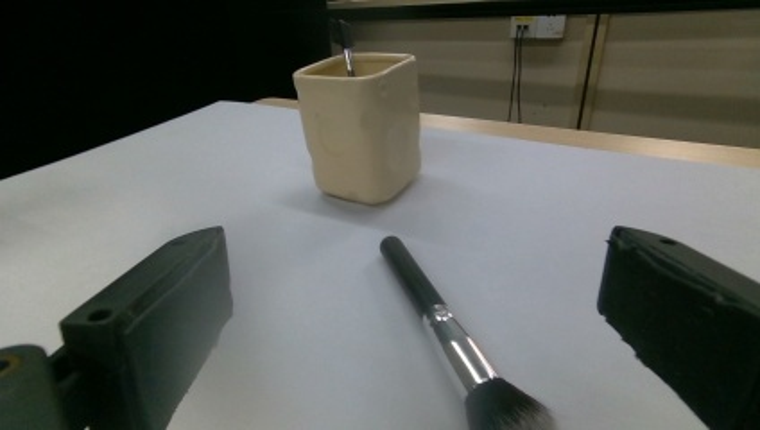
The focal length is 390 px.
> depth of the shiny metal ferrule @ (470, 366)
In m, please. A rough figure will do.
0.17 meters
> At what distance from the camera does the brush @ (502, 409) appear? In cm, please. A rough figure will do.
15 centimeters
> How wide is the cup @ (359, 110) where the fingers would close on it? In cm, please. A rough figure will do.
9 centimeters
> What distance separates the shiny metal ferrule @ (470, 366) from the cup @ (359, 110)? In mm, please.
187 millimeters
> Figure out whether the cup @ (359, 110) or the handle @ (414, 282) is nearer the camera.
the handle
